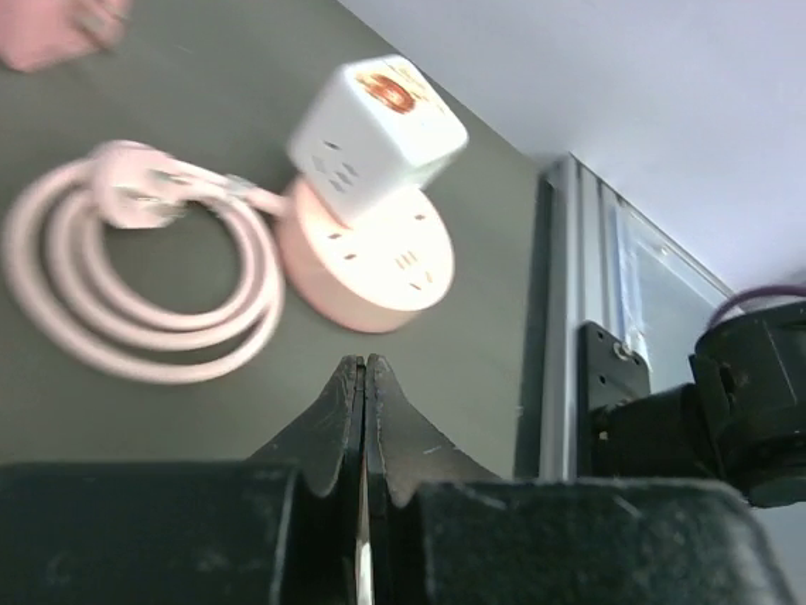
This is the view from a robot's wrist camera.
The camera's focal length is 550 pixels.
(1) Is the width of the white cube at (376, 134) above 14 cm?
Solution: no
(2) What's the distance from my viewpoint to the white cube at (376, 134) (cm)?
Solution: 24.0 cm
